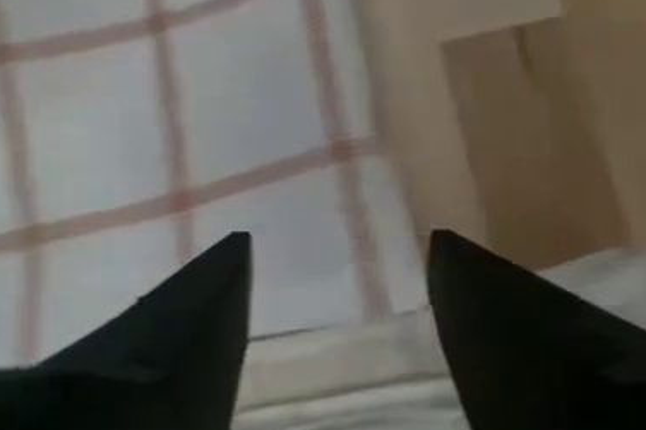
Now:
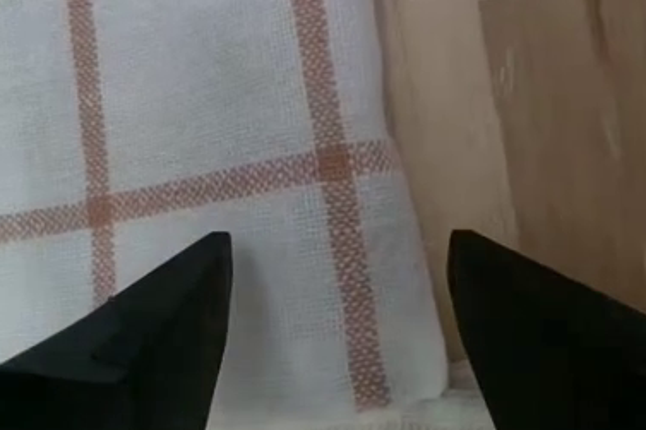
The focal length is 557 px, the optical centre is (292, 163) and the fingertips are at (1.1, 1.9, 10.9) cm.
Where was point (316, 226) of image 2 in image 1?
[331, 194]
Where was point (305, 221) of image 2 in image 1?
[324, 192]
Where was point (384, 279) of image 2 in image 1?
[381, 230]
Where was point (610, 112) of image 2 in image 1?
[540, 114]
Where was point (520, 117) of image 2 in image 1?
[474, 121]
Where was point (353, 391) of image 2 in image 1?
[361, 304]
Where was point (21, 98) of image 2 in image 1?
[126, 126]
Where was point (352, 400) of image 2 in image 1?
[360, 310]
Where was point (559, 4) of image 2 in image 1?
[496, 43]
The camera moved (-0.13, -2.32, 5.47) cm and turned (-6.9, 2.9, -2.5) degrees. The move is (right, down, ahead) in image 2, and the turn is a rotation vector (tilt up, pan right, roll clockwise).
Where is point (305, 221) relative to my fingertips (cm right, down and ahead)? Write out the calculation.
In image 1: (324, 192)
Lens distortion: small
Without the rotation = (324, 192) rotated by (6.9, -2.9, 2.5) degrees = (296, 126)
Disparity in y = 126 - 221 = -95 px
Pixels from centre = 126 - 163 = -37 px
Depth = (focal length * move down - pixels from centre * move ahead) / disparity = (557 * (-2.32) - (-37) * 5.47) / (-95) = (-1292.24 - (-202.39)) / (-95) = -1089.85 / (-95) = 11.5 cm
Right of the camera = (x - centre x) * depth / focal length = (305 - 292) * 11.5 / 557 = 0.3 cm
Down from the camera = (y - centre y) * depth / focal length = (221 - 163) * 11.5 / 557 = 1.2 cm
Offset = (right, down, depth) - fingertips = (0.3, 1.2, 11.5) - (1.1, 1.9, 10.9) = (-0.8, -0.7, 0.6) cm
Between the fingers? maybe
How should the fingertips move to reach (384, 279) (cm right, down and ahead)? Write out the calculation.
In image 1: (381, 230)
Lens distortion: small
Without the rotation = (381, 230) rotated by (6.9, -2.9, 2.5) degrees = (350, 166)
Disparity in y = 166 - 279 = -113 px
Pixels from centre = 166 - 163 = 3 px
Depth = (focal length * move down - pixels from centre * move ahead) / disparity = (557 * (-2.32) - 3 * 5.47) / (-113) = (-1292.24 - 16.41) / (-113) = -1308.65 / (-113) = 11.6 cm
Right of the camera = (x - centre x) * depth / focal length = (384 - 292) * 11.6 / 557 = 1.9 cm
Down from the camera = (y - centre y) * depth / focal length = (279 - 163) * 11.6 / 557 = 2.4 cm
Offset = (right, down, depth) - fingertips = (1.9, 2.4, 11.6) - (1.1, 1.9, 10.9) = (0.8, 0.5, 0.7) cm
Between the fingers? yes
